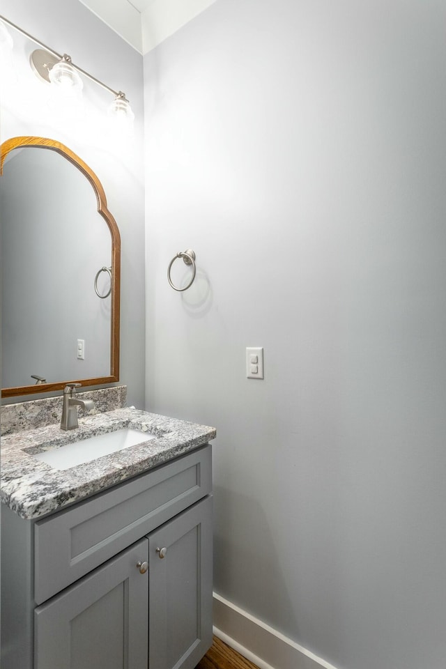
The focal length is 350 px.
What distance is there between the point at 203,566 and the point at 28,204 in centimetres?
140

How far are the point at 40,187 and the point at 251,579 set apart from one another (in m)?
1.68

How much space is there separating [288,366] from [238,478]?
0.51 meters

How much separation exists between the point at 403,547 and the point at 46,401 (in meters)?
1.26

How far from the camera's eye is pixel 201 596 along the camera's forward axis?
1.17 metres

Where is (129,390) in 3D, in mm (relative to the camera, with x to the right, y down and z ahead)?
(-438, 262, 1612)

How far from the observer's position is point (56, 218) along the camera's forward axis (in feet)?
4.33

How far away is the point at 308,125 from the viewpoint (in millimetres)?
1195

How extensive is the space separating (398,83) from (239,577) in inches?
71.1

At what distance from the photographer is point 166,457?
1024 mm

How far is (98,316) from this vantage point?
4.82ft

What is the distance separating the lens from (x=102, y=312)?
1.48 metres

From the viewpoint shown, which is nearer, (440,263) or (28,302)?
(440,263)

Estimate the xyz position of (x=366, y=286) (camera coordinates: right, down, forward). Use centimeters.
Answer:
(45, -15, 109)

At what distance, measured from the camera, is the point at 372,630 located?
108cm

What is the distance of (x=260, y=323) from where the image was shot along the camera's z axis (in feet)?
4.32

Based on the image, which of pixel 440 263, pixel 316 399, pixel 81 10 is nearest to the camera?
pixel 440 263

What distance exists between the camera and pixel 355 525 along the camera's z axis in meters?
1.11

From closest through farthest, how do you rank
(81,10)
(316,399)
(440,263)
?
(440,263) < (316,399) < (81,10)

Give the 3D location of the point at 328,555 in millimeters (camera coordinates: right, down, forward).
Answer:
(356, 745, 1163)

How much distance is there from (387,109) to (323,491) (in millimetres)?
1235
